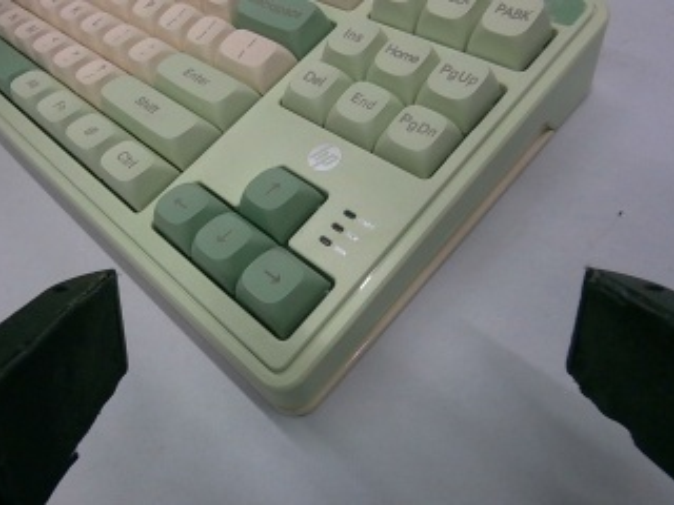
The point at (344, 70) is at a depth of 144 mm.
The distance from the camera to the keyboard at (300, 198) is 123 mm.
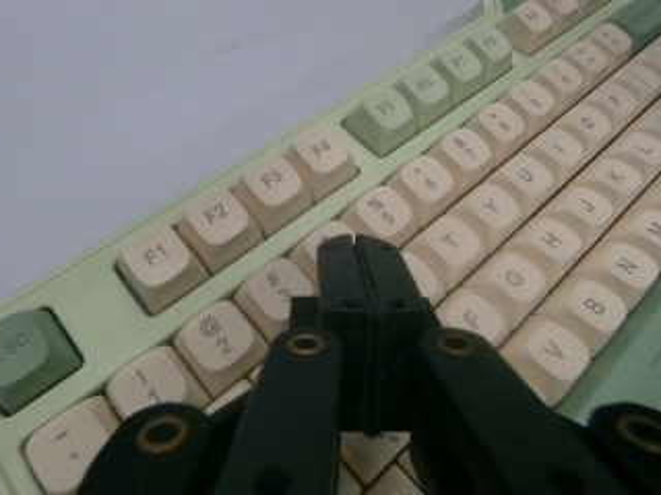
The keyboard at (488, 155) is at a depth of 145 mm.
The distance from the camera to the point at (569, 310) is 123 mm.
